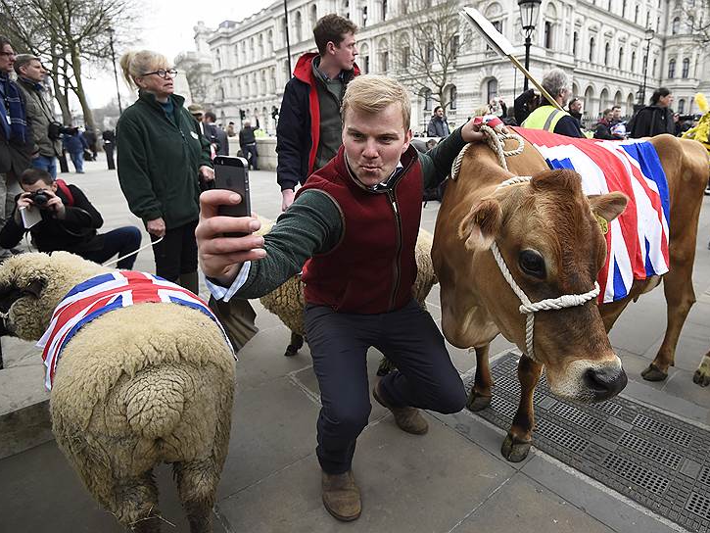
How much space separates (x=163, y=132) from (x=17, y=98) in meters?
2.65

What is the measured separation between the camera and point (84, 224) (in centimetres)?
385

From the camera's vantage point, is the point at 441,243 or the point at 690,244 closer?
the point at 441,243

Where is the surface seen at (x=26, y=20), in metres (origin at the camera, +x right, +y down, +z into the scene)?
(-18.89, -14.17, 25.20)

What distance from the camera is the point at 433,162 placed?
9.05 ft

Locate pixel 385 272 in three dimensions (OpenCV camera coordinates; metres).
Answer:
(0.16, 0.03, 2.28)

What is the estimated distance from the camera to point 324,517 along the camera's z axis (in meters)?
2.17

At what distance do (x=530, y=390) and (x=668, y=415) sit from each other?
3.66 ft

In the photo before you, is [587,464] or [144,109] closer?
[587,464]

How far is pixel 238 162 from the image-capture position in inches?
45.3

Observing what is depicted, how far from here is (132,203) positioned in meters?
3.45

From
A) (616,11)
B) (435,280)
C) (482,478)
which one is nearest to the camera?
(482,478)

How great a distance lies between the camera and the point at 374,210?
2085 mm

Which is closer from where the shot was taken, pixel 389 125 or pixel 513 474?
pixel 389 125

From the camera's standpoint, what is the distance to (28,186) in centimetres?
360

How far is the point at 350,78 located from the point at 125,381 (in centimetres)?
290

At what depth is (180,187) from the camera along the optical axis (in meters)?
3.67

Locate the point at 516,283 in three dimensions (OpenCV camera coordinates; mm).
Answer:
(620, 66, 1708)

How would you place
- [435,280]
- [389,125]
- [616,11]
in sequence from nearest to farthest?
[389,125], [435,280], [616,11]

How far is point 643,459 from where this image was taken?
2.52m

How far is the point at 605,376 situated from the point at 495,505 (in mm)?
1081

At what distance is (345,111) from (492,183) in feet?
2.67

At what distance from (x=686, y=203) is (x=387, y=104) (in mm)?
2718
